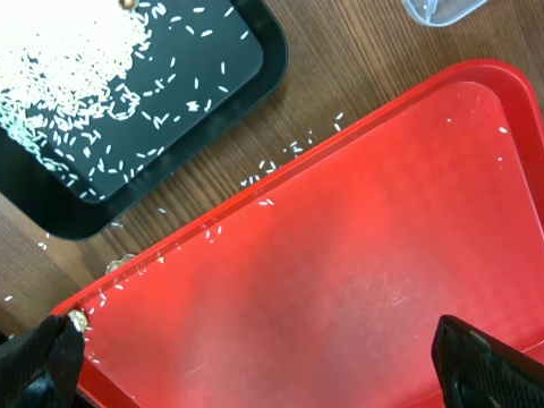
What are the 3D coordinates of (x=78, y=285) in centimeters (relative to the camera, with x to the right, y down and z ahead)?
(-15.3, 6.4, 28.4)

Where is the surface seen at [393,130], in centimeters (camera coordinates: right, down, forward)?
(8.6, -5.2, 26.3)

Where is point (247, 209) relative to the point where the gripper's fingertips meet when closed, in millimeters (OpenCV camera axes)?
(-14, -30, 178)

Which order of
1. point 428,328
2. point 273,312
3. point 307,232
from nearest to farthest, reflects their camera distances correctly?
point 307,232 → point 273,312 → point 428,328

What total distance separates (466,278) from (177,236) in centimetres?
24.3

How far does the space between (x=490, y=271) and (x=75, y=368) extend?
326 millimetres

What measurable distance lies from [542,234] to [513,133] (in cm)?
9.7

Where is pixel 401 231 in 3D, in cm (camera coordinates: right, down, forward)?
(10.2, 2.2, 29.4)

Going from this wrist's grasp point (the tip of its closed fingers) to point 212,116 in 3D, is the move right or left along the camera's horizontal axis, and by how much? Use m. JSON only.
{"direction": "left", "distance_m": 0.035}

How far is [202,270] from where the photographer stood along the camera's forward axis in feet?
0.943

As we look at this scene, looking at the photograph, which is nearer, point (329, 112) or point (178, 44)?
point (178, 44)

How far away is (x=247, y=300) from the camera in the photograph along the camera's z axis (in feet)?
0.990

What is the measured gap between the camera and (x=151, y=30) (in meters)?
0.223

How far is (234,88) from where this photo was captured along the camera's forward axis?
0.242 metres

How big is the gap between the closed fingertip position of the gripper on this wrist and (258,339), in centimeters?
23.7

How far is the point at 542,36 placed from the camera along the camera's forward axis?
25.4 centimetres

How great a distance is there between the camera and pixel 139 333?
0.994 ft

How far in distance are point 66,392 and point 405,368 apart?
33.2 centimetres

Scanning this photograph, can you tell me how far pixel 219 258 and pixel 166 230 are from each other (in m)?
0.046

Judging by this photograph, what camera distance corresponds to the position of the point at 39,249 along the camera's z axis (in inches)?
10.63

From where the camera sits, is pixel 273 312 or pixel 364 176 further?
pixel 273 312

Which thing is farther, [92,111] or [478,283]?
[478,283]

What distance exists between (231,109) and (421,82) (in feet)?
0.430

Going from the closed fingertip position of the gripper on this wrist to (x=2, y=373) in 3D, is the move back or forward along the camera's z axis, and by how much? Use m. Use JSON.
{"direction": "back", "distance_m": 0.029}

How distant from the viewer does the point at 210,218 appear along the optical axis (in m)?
0.268

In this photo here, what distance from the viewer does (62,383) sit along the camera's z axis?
0.085m

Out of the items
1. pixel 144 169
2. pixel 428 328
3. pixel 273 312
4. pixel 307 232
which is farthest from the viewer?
pixel 428 328
